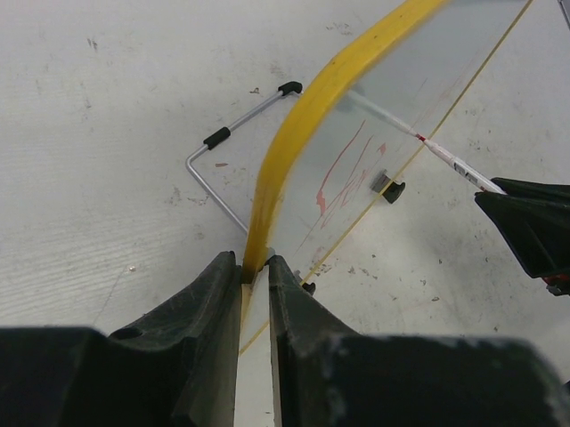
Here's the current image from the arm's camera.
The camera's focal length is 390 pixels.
* **line length the surface at [486, 313] to the surface at [345, 292]:** 19.9cm
* **straight-line distance the surface at [562, 25] to the surface at [188, 168]:** 73.9cm
* **direct distance the surface at [443, 331]–the surface at [499, 187]:** 18.0cm
* **the surface at [443, 331] distance from lens:** 43.1cm
